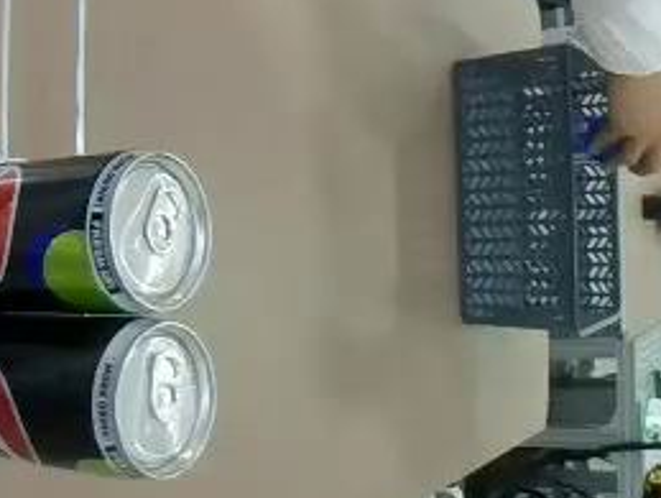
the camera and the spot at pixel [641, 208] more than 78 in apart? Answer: yes
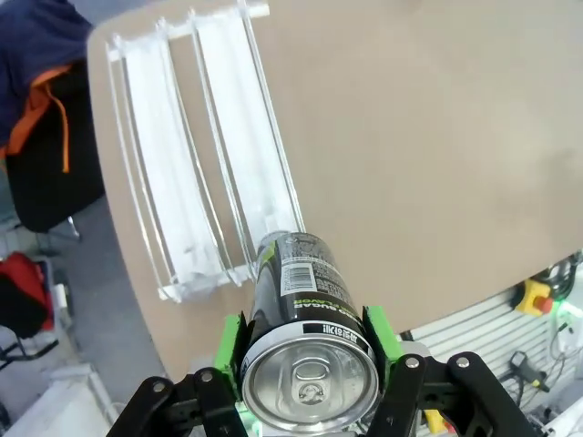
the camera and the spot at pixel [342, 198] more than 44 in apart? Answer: no
